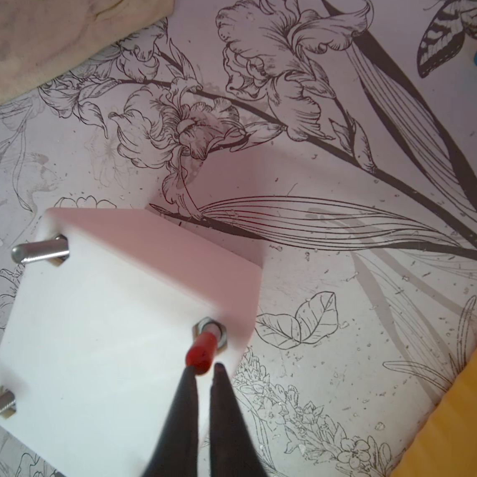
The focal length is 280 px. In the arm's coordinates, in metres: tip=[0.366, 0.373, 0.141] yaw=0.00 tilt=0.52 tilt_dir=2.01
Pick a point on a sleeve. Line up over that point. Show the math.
Sleeve: at (202, 351)
Where the gripper would land: (215, 358)
Offset right in the image ≈ -0.002 m
Offset up in the image ≈ 0.009 m
Image right, in the arm's axes = (cos(yaw), sin(yaw)) = (cos(0.00), sin(0.00)) = (1.000, 0.000)
Image up, in the arm's axes = (-sin(yaw), cos(yaw)) = (0.000, 1.000)
Move = offset right × image right + offset up × image up = -0.002 × (1.000, 0.000) + 0.009 × (0.000, 1.000) = (-0.002, 0.009) m
New position = tip + move = (0.366, 0.373) + (-0.002, 0.009) = (0.364, 0.382) m
Length of the move = √((-0.002)² + 0.009²) = 0.009 m
Already lined up (within 0.02 m)? 0.009 < 0.02, so yes
